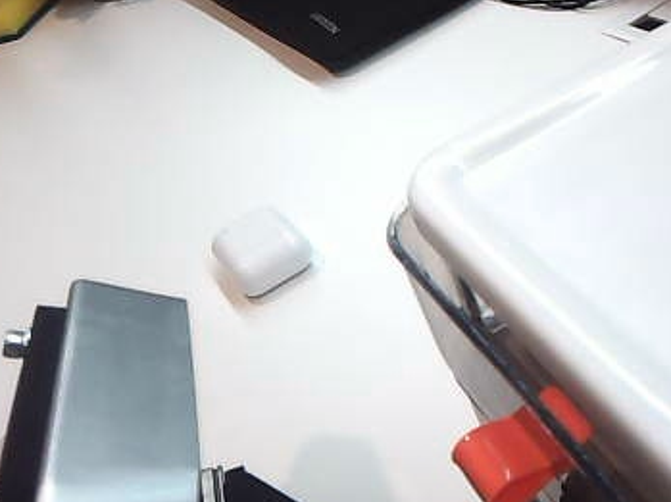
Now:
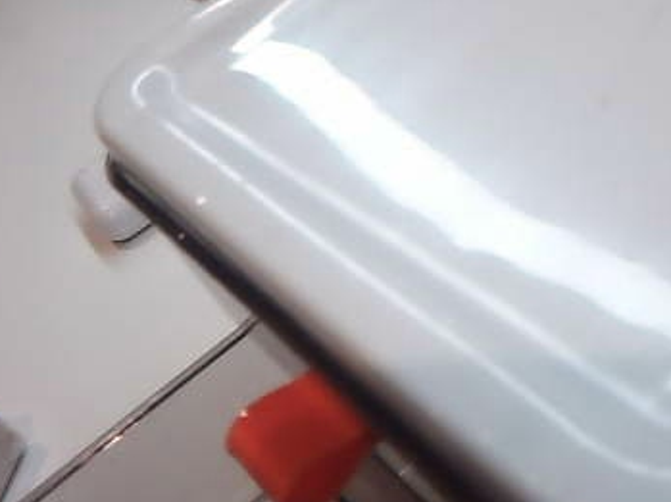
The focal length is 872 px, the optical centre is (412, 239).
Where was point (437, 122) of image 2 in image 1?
out of view
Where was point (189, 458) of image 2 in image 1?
[325, 491]
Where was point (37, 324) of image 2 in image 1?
hidden
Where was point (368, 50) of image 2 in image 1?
[604, 192]
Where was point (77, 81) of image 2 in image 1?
[206, 147]
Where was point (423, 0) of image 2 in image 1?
[642, 158]
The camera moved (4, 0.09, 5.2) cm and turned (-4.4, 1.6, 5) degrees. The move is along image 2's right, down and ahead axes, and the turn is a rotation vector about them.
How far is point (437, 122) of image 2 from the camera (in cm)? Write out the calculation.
In image 1: out of view, so can't triangulate
Depth: about 11.2 cm
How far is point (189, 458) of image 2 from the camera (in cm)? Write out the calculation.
In image 1: (325, 491)
Lens distortion: small
With the camera's turn undone = (325, 491) rotated by (4.4, -1.6, -5) degrees = (321, 428)
Shift in x = 321 - 189 = 132 px
Pixels from centre = 321 - 412 = -91 px
Depth = (focal length * move right - pixels from centre * move ahead) / shift = (872 * 4 - (-91) * 5.2) / 132 = (3488 - (-473.2)) / 132 = 3961.2 / 132 = 30.0 cm
